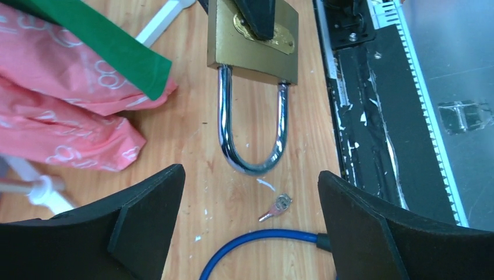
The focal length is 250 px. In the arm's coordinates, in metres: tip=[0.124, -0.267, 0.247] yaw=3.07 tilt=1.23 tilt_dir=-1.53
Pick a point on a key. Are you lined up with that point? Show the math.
Key: pixel (278, 208)
Spot straight below the gripper: (250, 173)
Offset right in the image: about -0.030 m (as if seen from straight overhead; perspective puts the point's pixel right of the landing spot)
Offset up in the image: about 0.000 m
Image right, in the arm's axes = (cos(yaw), sin(yaw)) = (cos(3.07), sin(3.07)) = (-0.997, 0.072)
Image up, in the arm's axes = (-sin(yaw), cos(yaw)) = (-0.072, -0.997)
Move = offset right * image right + offset up * image up = -0.030 * (-0.997, 0.072) + 0.000 * (-0.072, -0.997) = (0.030, -0.002) m
Goal = tip + move = (0.124, -0.267) + (0.030, -0.002) = (0.154, -0.269) m
Length of the move = sqrt(0.030^2 + (-0.002)^2) = 0.030 m
Lined up (within 0.02 m)? 0.030 >= 0.02, so no
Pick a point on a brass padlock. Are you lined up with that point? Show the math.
Brass padlock: pixel (247, 58)
Spot straight below the gripper: (250, 173)
Offset right in the image: about 0.008 m
Offset up in the image: about 0.056 m
Image right, in the arm's axes = (cos(yaw), sin(yaw)) = (cos(3.07), sin(3.07)) = (-0.997, 0.072)
Image up, in the arm's axes = (-sin(yaw), cos(yaw)) = (-0.072, -0.997)
Move = offset right * image right + offset up * image up = 0.008 * (-0.997, 0.072) + 0.056 * (-0.072, -0.997) = (-0.012, -0.055) m
Goal = tip + move = (0.124, -0.267) + (-0.012, -0.055) = (0.112, -0.322) m
Length of the move = sqrt((-0.012)^2 + (-0.055)^2) = 0.056 m
Lined up (within 0.02 m)? 0.056 >= 0.02, so no
